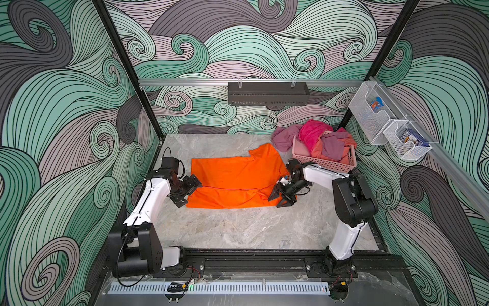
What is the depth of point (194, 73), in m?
0.94
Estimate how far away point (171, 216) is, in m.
0.90
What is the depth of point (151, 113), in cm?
111.2
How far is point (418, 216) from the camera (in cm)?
71.2
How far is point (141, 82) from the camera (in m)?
0.96
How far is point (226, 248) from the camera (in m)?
0.80
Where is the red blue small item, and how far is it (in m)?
(378, 102), 0.841 m
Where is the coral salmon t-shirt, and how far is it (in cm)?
(349, 142), 108.6 cm
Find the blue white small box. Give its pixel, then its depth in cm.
(409, 135), 68.0 cm
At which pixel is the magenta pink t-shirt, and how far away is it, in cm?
(311, 131), 108.9 cm
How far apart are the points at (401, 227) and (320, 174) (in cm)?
50.3
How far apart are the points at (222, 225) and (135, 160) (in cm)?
57.4
